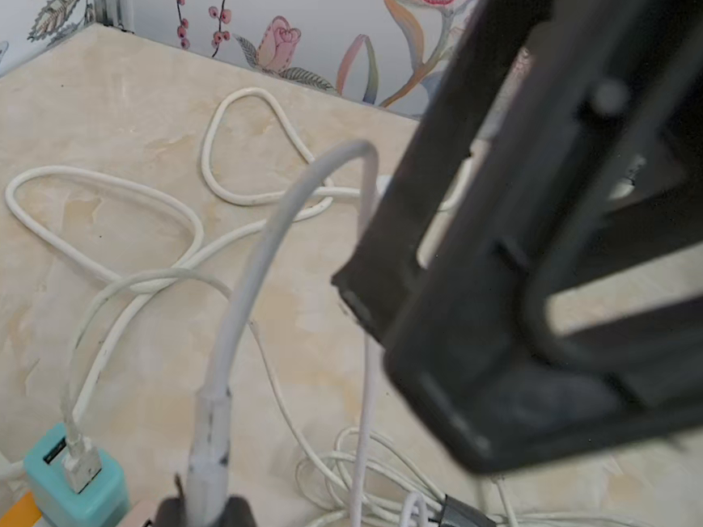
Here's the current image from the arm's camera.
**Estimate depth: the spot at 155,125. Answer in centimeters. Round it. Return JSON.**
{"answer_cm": 51}

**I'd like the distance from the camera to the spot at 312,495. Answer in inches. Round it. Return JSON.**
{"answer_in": 12}

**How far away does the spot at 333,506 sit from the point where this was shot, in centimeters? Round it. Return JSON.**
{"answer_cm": 31}

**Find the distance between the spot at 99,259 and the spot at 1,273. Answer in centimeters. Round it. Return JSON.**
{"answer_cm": 7}

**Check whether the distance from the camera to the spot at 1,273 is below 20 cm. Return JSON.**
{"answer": false}

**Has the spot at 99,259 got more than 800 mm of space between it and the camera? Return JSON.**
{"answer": false}

